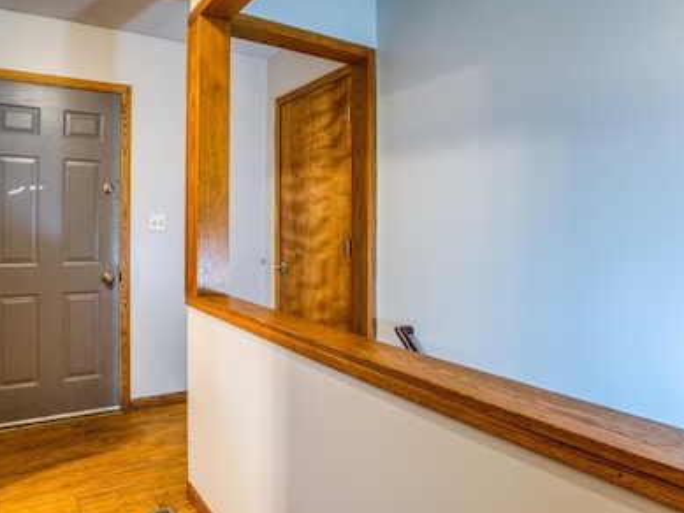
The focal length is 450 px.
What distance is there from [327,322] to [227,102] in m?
1.51

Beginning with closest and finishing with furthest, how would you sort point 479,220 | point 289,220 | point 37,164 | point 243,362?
1. point 243,362
2. point 479,220
3. point 37,164
4. point 289,220

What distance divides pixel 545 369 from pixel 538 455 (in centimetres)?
118

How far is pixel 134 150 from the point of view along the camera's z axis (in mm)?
2736

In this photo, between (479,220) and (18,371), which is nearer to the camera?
(479,220)

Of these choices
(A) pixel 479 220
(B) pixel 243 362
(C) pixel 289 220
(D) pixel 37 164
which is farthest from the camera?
(C) pixel 289 220

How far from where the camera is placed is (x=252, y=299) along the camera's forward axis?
10.9 ft

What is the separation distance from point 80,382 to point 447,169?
2467 mm

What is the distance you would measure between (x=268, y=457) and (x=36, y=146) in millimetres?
2263

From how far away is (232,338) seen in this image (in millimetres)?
1584

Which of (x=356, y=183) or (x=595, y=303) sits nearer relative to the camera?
(x=595, y=303)

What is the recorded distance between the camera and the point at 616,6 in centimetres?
164

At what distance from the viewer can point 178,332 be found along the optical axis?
9.85 ft

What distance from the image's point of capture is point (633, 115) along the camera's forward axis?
1.61m

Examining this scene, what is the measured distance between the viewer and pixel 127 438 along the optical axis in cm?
246

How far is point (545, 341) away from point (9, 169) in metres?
2.83

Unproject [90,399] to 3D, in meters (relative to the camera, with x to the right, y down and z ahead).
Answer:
(-1.60, 0.90, 2.69)

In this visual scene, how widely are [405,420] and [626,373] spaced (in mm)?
1039

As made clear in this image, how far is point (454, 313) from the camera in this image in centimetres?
215

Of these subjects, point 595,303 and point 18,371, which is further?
point 18,371

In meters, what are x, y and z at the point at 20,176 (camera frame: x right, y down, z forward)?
(-1.90, -0.47, 2.37)

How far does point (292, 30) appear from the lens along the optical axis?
2.11 meters

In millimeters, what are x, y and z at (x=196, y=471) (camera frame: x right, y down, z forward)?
(-637, 913, 1912)
